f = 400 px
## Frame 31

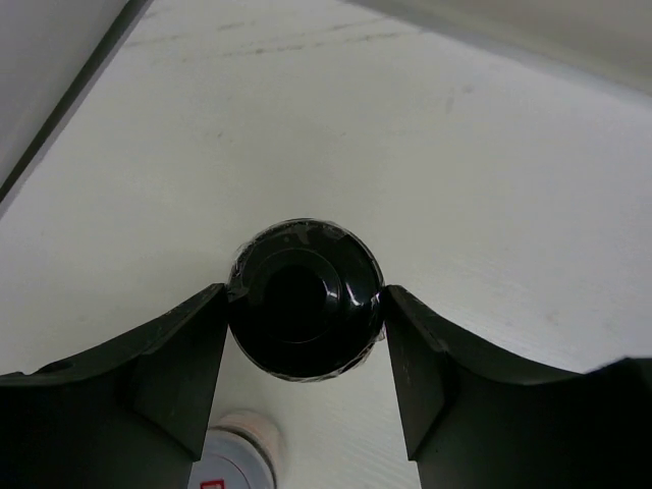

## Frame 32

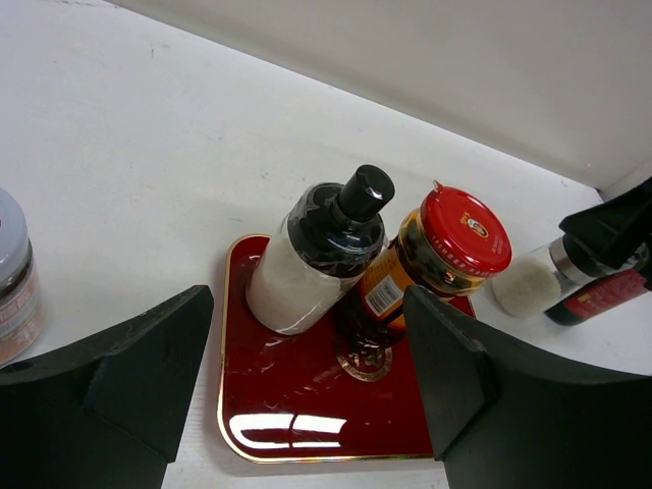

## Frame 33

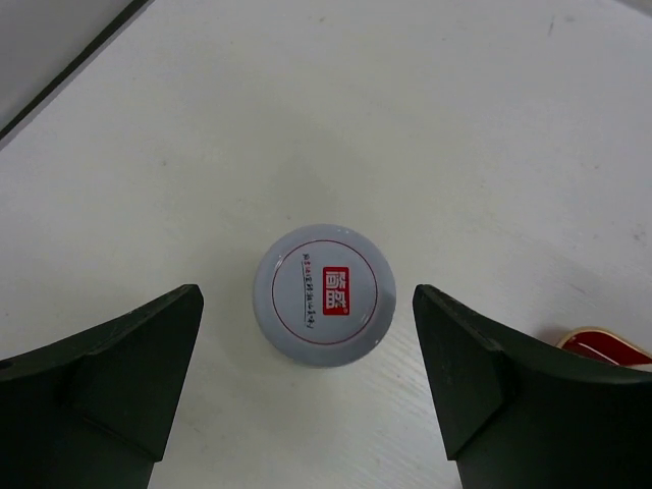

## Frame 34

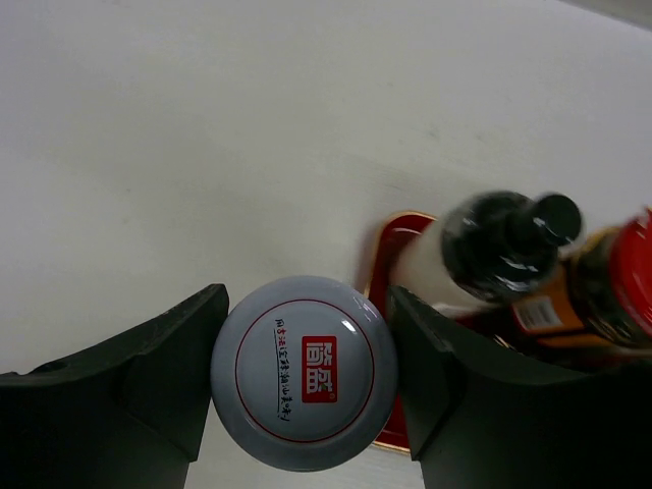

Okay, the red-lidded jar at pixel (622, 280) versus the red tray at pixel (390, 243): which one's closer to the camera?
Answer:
red-lidded jar
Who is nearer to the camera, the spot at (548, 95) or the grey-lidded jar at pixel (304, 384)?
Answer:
grey-lidded jar at pixel (304, 384)
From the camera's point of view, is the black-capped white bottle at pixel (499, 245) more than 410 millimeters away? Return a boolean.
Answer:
false
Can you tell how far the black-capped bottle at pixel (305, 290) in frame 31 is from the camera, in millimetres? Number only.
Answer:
128
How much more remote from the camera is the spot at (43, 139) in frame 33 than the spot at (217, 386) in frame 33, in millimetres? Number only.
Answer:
42
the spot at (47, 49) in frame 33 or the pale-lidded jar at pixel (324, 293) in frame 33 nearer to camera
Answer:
pale-lidded jar at pixel (324, 293) in frame 33
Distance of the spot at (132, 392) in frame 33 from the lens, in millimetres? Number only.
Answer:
96
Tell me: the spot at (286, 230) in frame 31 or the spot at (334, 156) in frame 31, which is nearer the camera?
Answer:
spot at (286, 230) in frame 31
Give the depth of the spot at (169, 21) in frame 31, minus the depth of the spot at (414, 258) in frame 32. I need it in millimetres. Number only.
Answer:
122
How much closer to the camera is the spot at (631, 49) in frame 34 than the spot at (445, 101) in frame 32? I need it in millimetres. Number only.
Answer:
191
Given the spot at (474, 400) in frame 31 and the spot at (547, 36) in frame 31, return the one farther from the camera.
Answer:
spot at (547, 36) in frame 31
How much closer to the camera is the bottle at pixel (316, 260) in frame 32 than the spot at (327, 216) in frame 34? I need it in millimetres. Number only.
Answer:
81
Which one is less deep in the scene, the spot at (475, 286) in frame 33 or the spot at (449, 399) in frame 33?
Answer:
spot at (449, 399) in frame 33
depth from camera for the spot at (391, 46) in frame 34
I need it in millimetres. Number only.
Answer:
369
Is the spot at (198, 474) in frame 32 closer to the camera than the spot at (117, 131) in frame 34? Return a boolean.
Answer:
true
